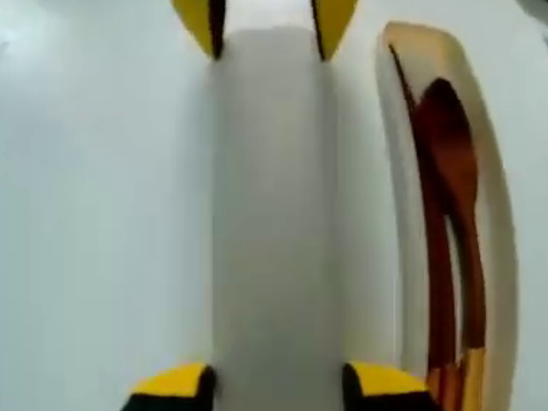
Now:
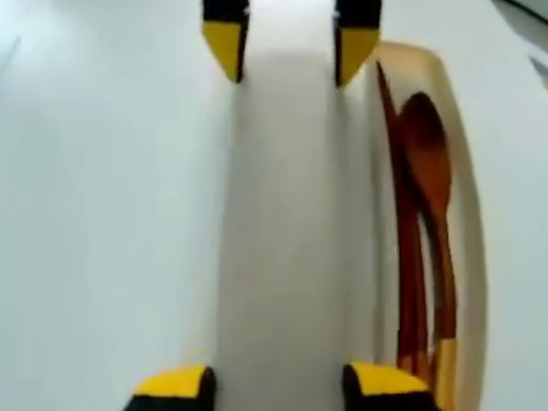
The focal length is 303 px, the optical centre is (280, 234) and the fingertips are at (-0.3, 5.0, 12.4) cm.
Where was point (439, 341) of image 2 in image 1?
[468, 350]
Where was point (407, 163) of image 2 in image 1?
[431, 158]
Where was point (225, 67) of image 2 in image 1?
[201, 42]
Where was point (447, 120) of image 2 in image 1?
[470, 108]
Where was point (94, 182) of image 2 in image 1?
[83, 191]
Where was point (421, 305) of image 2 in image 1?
[450, 312]
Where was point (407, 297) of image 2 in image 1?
[436, 305]
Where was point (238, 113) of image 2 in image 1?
[219, 92]
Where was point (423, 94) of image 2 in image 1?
[443, 80]
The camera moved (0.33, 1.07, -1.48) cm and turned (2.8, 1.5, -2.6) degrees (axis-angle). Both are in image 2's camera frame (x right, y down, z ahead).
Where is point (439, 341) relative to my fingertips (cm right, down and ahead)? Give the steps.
Same point in image 1: (468, 350)
Lens distortion: too large to triangulate
Estimated depth ≈ 12.6 cm
Right of the camera ≈ 7.7 cm
Down from the camera ≈ 5.2 cm
Offset = (right, down, depth) − fingertips = (7.7, 5.2, 12.6) − (-0.3, 5.0, 12.4) = (8.0, 0.2, 0.2) cm
Between the fingers? no
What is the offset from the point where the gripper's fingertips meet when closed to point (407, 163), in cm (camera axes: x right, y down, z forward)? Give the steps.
Same point in image 1: (431, 158)
Lens distortion: large, but it has little effect on this depth
Corrected for the turn = (431, 158) rotated by (-2.8, -1.5, 2.6) degrees = (423, 181)
Shift in y = 181 − 163 = 18 px
Pixels from centre = 181 − 234 = -53 px
Depth = (focal length × move down − pixels from centre × move ahead) ÷ shift = (303 × 1.07 − (-53) × (-1.48)) ÷ 18 = (324.21 − 78.44) ÷ 18 = 245.77 ÷ 18 = 13.7 cm
Right of the camera ≈ 6.2 cm
Down from the camera ≈ -3.5 cm
Offset = (right, down, depth) − fingertips = (6.2, -3.5, 13.7) − (-0.3, 5.0, 12.4) = (6.5, -8.5, 1.3) cm
Between the fingers? no
